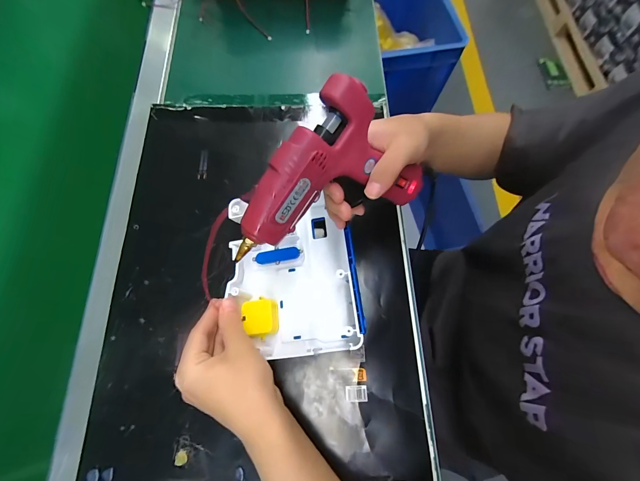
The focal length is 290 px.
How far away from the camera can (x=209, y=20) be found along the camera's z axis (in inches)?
20.44

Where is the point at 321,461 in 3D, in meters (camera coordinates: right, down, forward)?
(0.002, 0.188, 0.252)

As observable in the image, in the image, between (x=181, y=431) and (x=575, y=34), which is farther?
(x=575, y=34)

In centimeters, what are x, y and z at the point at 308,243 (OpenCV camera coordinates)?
(-1.4, 0.4, 36.5)

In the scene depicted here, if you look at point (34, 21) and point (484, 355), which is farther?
point (34, 21)

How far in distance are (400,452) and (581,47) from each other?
1967mm

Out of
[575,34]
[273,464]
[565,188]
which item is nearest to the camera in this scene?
[273,464]

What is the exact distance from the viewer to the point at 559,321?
9.08 inches

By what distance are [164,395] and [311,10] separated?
2.085 ft

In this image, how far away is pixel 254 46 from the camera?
506 millimetres

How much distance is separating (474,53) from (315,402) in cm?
195.4

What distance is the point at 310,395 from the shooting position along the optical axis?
322 millimetres

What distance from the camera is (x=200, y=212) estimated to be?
394mm

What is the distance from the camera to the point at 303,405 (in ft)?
1.045

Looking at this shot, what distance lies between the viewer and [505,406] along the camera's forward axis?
26.5 centimetres

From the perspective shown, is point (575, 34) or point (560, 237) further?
point (575, 34)

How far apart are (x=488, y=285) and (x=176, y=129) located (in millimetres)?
467

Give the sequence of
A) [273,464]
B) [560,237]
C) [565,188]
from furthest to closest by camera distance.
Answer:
[565,188]
[560,237]
[273,464]

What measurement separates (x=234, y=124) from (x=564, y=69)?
5.882 ft

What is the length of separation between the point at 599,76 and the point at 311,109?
5.478 ft

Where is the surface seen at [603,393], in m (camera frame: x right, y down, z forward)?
(0.181, 0.098, 0.188)

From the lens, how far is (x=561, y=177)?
29.3 cm

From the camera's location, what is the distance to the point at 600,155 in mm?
252
